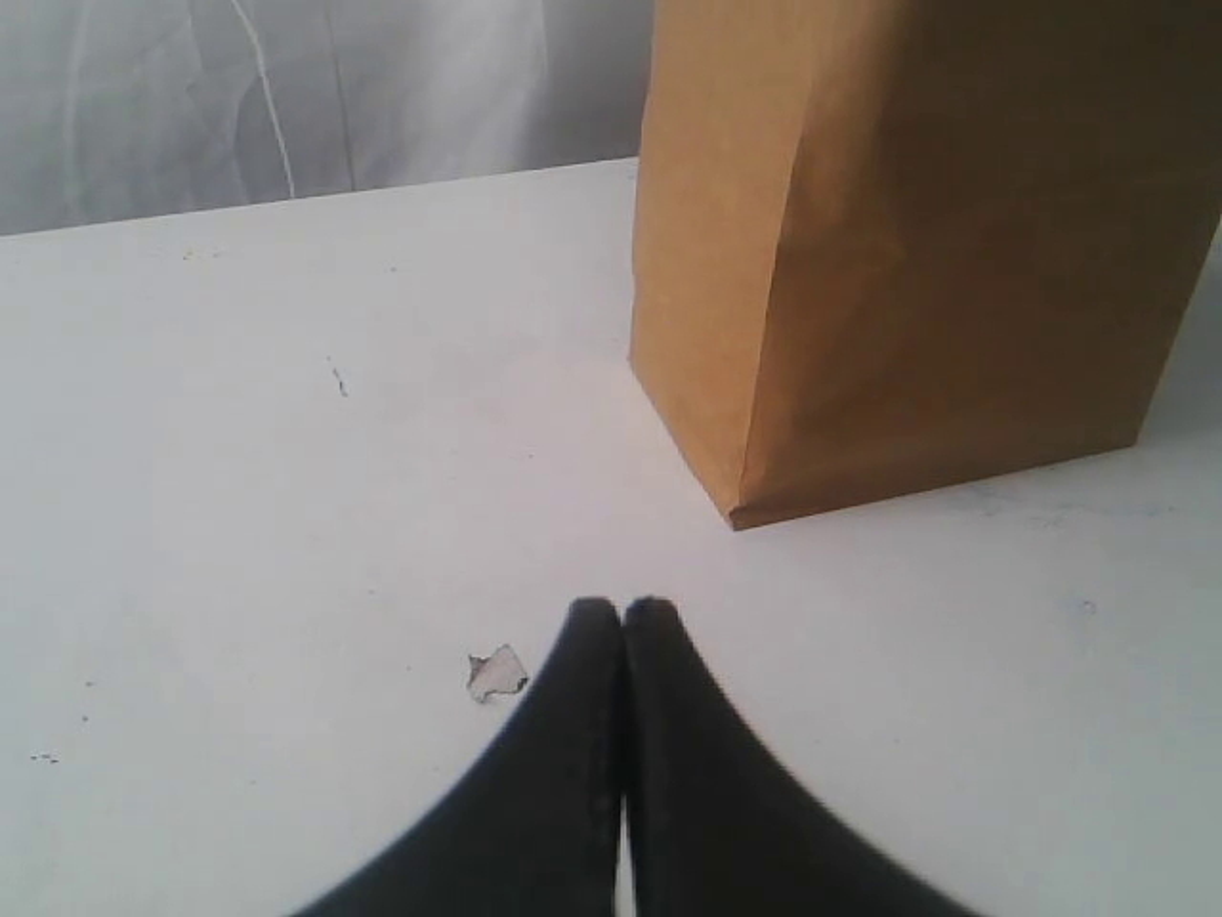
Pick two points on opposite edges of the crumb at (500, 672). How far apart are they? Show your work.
Physical size ≈ 2.0 cm
Edges: (467, 685), (523, 665)
Size in pixels = sqrt((523 - 467)^2 + (685 - 665)^2) = 59 px
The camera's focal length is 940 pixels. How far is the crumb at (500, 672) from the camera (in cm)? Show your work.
Depth = focal length * physical size / size in pixels = 940 * 2.0 / 59 = 31.9 cm
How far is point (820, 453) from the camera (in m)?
0.377
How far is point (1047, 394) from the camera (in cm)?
38.6
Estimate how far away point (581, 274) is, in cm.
59.5
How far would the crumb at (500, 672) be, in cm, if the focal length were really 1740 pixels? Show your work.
Depth = focal length * physical size / size in pixels = 1740 * 2.0 / 59 = 59.0 cm
